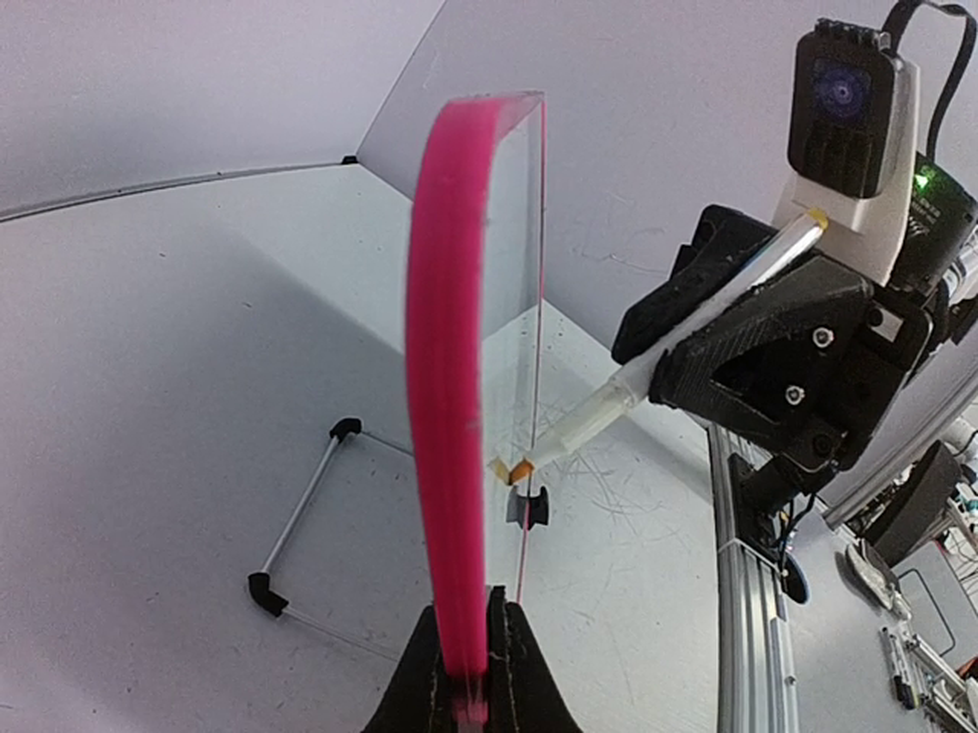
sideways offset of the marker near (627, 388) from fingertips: Right: 3.6 cm
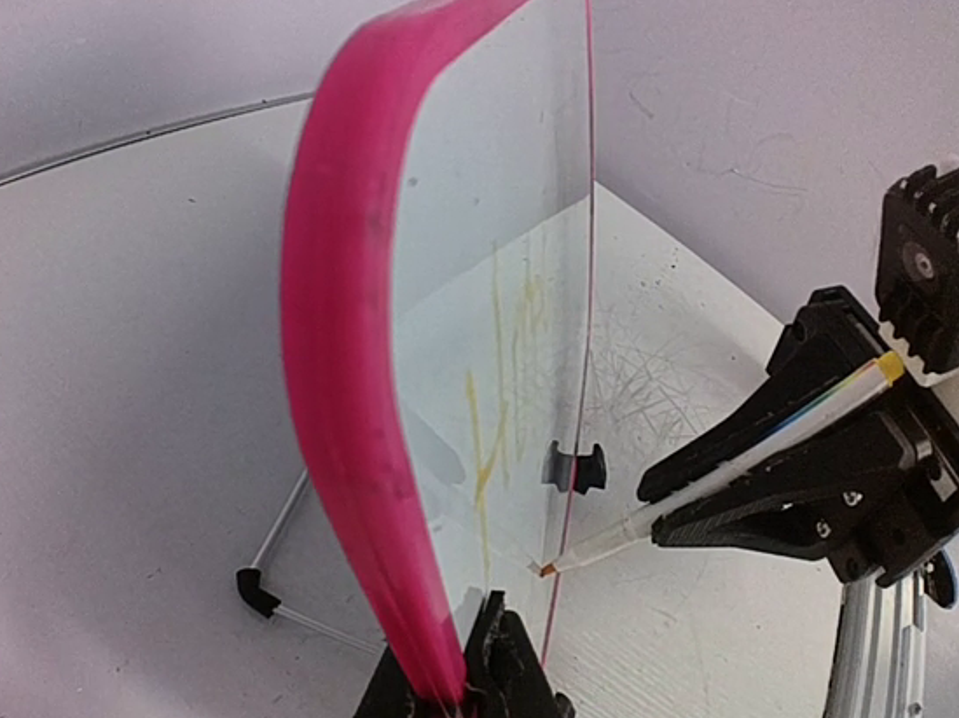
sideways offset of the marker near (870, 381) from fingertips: Right: 12.8 cm
